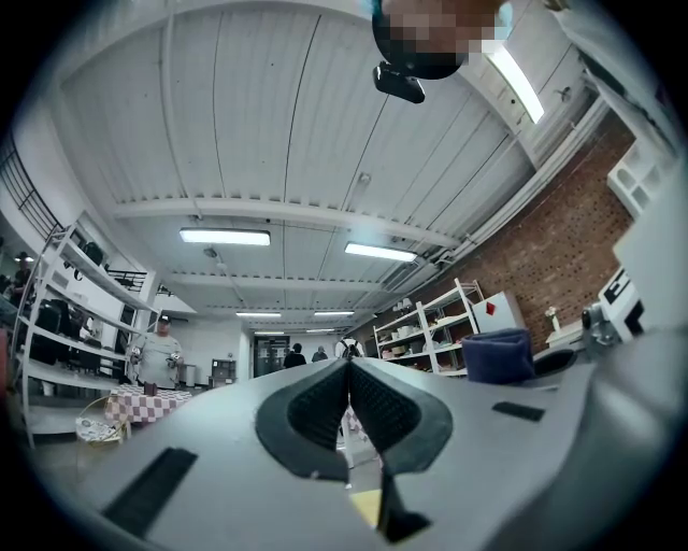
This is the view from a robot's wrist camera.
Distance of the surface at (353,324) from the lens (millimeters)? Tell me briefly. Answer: From where the picture was taken, the surface at (353,324) is about 5931 millimeters away.
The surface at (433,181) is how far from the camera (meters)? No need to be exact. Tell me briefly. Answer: From the viewpoint of this photo, the surface at (433,181) is 1.77 meters away.
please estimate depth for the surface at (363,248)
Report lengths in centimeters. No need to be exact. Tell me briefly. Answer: The distance between the lens and the surface at (363,248) is 221 centimeters.
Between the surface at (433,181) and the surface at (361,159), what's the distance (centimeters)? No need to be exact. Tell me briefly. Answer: The distance of the surface at (433,181) from the surface at (361,159) is about 100 centimeters.
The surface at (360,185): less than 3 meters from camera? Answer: Yes
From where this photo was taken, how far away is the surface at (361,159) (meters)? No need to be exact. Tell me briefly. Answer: The surface at (361,159) lies at roughly 1.49 meters from the camera.
